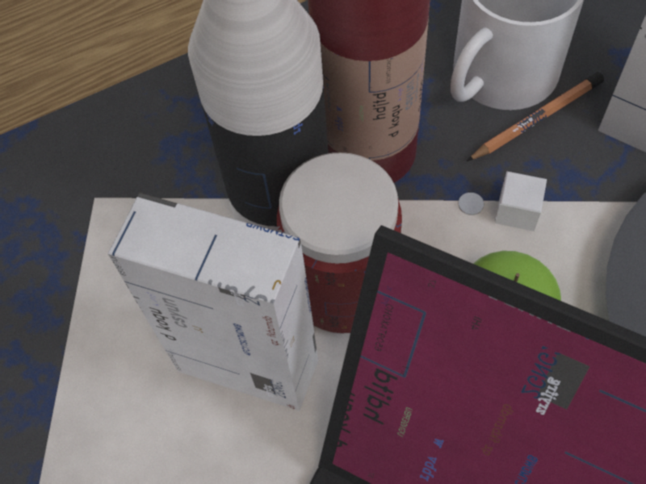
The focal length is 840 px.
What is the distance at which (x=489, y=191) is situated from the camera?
2.108 ft

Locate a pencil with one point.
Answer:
[539,115]

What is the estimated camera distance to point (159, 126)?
68.7 centimetres

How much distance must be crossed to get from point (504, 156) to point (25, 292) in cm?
38.0

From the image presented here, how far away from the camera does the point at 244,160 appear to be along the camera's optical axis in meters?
0.521

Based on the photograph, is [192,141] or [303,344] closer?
[303,344]

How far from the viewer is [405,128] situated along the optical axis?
59.6 centimetres

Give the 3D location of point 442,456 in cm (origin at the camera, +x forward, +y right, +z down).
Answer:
(47.8, 6.8, 12.3)

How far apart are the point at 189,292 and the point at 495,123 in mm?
338

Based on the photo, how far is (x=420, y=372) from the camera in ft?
1.473

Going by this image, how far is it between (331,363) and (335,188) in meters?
0.140

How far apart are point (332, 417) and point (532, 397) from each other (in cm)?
13.3

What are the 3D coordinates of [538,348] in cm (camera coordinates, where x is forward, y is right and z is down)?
(40.4, 10.4, 5.1)

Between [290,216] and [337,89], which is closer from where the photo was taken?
[290,216]

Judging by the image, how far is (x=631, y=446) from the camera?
41.1 cm

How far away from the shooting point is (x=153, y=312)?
19.11 inches

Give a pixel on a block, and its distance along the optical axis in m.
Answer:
(521,201), 0.603 m

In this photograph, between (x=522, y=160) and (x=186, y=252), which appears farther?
(x=522, y=160)

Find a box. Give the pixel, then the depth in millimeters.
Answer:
(221,297), 425 millimeters

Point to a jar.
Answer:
(337, 228)

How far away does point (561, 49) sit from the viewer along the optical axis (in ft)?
2.072
